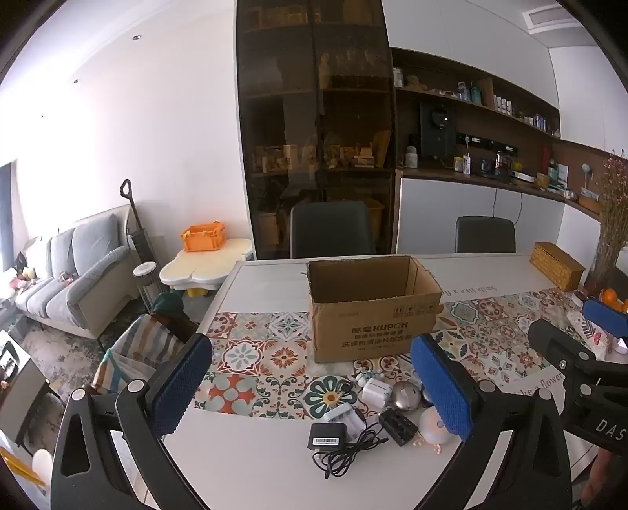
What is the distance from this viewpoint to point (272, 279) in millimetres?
745

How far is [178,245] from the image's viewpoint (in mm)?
1816

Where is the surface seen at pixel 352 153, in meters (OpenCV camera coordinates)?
(0.244, -0.675, 1.315)

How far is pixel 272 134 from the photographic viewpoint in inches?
45.96

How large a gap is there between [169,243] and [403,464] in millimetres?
2120

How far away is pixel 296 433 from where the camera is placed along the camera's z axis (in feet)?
1.04

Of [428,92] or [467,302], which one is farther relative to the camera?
[428,92]

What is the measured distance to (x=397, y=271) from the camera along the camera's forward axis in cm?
51.6

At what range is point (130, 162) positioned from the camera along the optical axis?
147.9 cm

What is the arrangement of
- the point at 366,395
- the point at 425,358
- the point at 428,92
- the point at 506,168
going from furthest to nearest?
1. the point at 506,168
2. the point at 428,92
3. the point at 366,395
4. the point at 425,358

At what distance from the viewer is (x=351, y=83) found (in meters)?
1.01

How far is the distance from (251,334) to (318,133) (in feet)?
3.50

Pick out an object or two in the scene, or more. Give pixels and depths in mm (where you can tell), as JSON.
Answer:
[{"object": "grey sofa", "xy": [74, 270]}, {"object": "orange crate", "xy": [203, 236], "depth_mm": 1540}, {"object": "glass cabinet", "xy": [318, 117]}]

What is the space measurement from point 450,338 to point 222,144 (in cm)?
171.9

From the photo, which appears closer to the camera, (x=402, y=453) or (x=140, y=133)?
(x=402, y=453)

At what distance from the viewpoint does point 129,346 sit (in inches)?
15.93

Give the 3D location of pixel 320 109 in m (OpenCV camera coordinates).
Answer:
(0.049, -0.822, 1.066)

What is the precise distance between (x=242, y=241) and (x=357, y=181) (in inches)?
35.60
